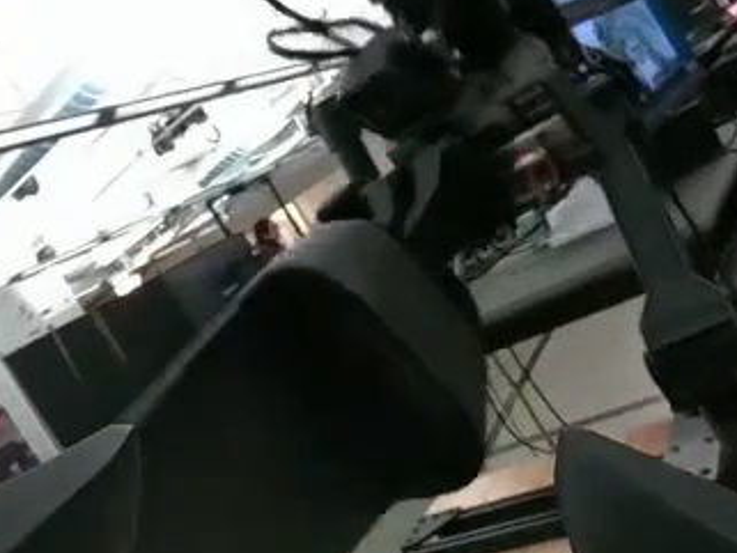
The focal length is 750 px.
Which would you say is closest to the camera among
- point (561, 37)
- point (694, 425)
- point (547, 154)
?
point (547, 154)

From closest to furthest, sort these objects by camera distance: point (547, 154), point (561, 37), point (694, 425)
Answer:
point (547, 154)
point (561, 37)
point (694, 425)

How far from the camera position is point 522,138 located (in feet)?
1.25

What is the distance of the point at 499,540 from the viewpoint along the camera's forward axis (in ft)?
2.49

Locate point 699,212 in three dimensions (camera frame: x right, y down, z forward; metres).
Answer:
(0.418, -0.080, 1.010)

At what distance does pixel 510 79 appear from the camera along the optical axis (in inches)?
17.26

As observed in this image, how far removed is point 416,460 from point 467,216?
0.15m

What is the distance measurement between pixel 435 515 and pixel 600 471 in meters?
0.83

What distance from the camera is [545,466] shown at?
85.1 centimetres

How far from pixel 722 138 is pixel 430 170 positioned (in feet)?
3.39

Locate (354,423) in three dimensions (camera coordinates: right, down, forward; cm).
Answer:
(-0.6, 5.3, 26.8)

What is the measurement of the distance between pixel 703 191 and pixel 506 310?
319 mm

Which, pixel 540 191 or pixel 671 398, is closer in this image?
pixel 540 191

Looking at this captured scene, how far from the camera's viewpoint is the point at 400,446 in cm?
27.3

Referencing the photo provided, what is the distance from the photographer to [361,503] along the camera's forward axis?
271 mm

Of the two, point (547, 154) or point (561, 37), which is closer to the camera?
point (547, 154)

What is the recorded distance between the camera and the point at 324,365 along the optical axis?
262 mm

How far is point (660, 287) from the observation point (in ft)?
2.06

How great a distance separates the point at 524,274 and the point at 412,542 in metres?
0.48

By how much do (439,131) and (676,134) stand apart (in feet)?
3.04

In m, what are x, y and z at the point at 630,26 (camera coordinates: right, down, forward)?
(0.401, -0.387, 1.236)

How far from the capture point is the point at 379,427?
270 mm

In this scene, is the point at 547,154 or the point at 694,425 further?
the point at 694,425
